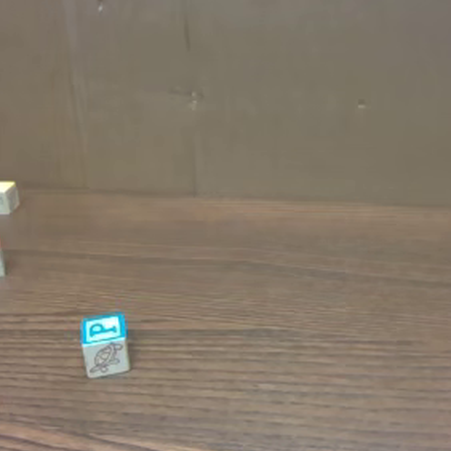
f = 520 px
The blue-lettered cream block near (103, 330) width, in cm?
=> The blue-lettered cream block near (103, 330) has a width of 2.9 cm.
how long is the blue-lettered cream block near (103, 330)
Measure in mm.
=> The actual length of the blue-lettered cream block near (103, 330) is close to 41 mm.
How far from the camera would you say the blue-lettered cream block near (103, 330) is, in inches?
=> The blue-lettered cream block near (103, 330) sits 14.4 in from the camera.
